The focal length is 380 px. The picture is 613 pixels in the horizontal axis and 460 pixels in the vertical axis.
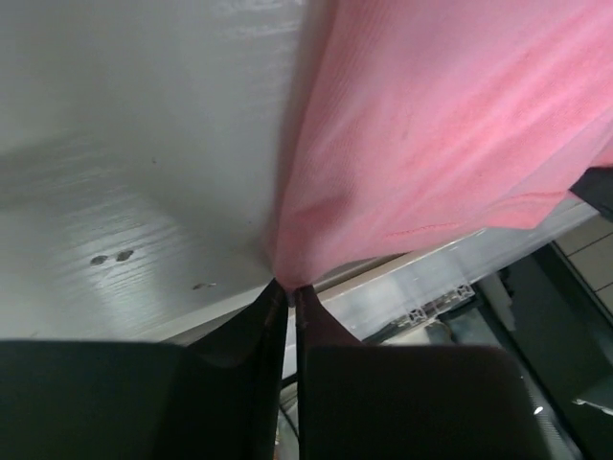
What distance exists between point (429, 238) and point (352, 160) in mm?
95

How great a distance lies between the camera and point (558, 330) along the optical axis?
274.5 centimetres

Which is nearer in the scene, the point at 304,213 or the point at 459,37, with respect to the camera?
the point at 459,37

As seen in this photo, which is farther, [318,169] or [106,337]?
[106,337]

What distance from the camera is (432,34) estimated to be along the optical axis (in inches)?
2.51

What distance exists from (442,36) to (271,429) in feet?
0.308

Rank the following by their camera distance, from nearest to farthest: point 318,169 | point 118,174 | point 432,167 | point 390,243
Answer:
point 118,174 < point 318,169 < point 432,167 < point 390,243

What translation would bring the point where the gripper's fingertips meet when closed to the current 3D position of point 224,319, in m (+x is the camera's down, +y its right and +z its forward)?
(0.021, -0.030, 0.017)

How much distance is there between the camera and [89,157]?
0.184ft

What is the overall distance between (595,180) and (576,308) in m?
3.162

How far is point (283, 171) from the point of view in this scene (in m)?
0.084

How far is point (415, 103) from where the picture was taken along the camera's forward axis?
7.9 cm

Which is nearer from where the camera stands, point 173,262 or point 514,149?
point 173,262

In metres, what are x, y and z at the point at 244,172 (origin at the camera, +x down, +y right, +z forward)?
(-0.013, -0.013, 0.078)

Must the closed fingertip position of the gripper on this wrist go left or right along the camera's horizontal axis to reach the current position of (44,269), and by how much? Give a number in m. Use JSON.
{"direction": "left", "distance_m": 0.047}

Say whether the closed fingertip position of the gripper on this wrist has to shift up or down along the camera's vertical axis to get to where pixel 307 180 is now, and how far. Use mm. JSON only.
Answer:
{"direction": "up", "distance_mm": 29}

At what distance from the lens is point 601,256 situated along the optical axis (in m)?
2.673

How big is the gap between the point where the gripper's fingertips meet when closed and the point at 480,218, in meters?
0.098

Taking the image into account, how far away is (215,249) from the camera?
10.4 cm

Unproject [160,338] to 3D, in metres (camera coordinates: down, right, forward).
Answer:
(0.043, -0.060, 0.153)

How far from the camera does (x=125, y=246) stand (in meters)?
0.081

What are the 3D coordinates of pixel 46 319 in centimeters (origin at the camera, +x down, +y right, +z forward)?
(2.2, -6.6, 9.4)

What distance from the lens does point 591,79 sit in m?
0.107

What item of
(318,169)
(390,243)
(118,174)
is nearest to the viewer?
(118,174)

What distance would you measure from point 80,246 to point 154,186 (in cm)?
2.1

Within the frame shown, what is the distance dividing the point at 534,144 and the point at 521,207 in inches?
3.17

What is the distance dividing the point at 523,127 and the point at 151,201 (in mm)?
109
